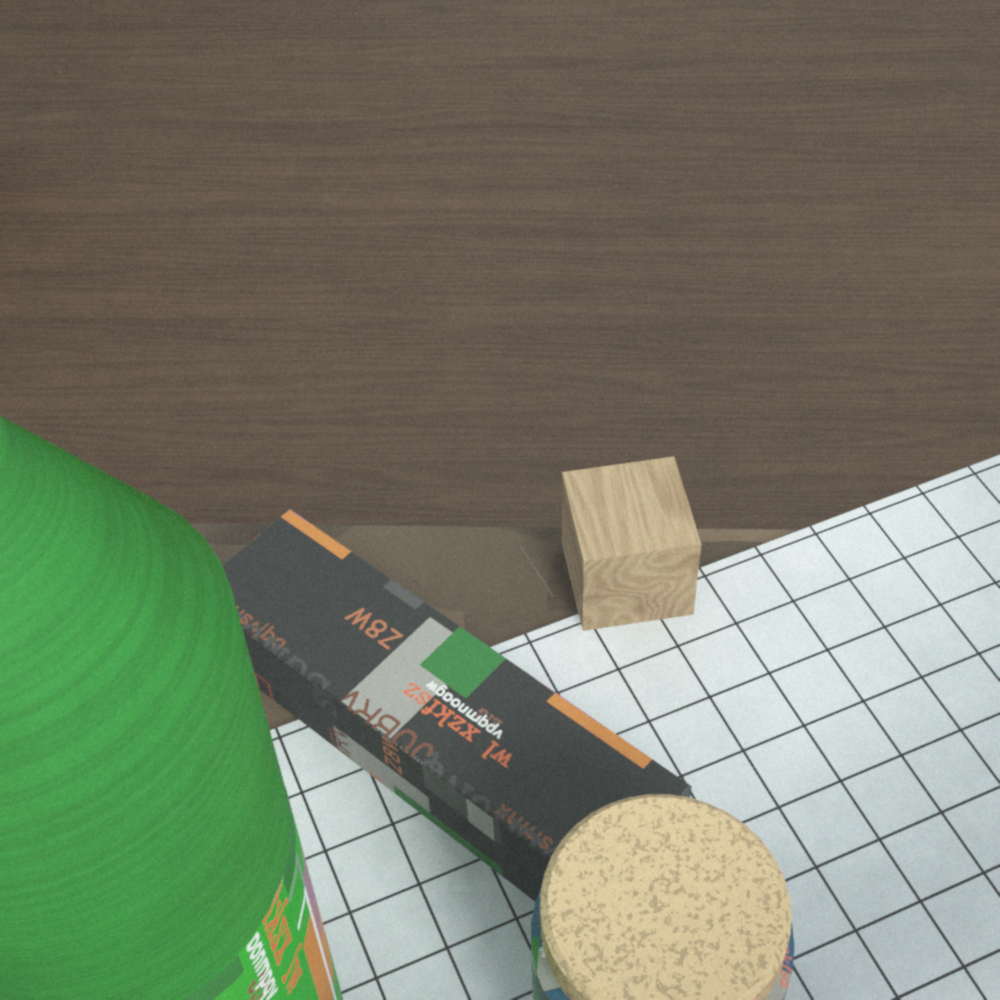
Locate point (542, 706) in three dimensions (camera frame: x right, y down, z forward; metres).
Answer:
(0.014, 0.068, 0.512)

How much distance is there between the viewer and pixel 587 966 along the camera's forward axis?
1.261 ft

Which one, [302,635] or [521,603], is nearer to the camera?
[302,635]

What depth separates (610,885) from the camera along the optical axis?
15.67 inches

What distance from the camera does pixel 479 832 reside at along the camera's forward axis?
50.3cm

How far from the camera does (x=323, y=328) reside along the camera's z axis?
1.94 meters

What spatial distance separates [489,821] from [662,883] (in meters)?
0.10

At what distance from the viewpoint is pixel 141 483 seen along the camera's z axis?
5.844 feet

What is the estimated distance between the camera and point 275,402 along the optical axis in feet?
6.09

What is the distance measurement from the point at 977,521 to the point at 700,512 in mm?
1123

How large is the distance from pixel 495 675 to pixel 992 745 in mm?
176

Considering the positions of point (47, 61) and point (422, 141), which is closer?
point (422, 141)

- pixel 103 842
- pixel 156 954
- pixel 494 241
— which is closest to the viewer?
pixel 103 842

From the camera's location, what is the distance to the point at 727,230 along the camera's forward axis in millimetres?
2034

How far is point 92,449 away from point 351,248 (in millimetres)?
447

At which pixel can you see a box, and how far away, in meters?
(427, 703), 0.514 meters

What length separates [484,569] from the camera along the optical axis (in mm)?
601

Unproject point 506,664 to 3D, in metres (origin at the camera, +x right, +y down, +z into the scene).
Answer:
(0.002, 0.055, 0.523)
